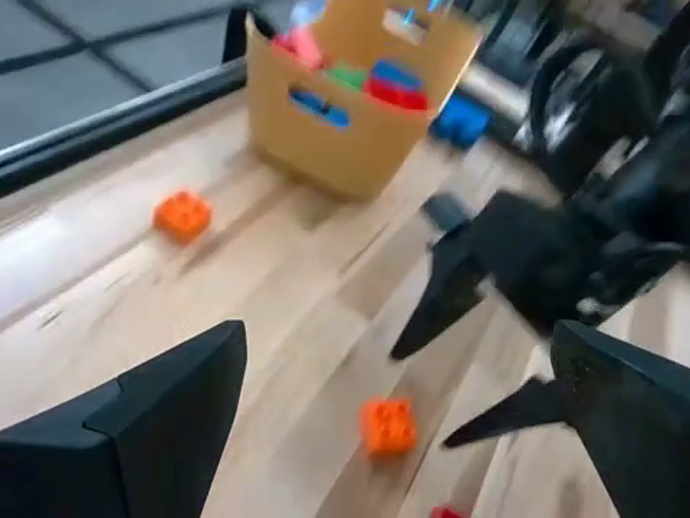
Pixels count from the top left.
Does the small orange block located at (183, 210) fit in 8 cm of space side to side? Write 1 for yes and 0 for no. Answer: 1
I want to know how far the small orange block located at (183, 210) is from the camera. Measure in cm. Leave out the unit. Answer: 36.8
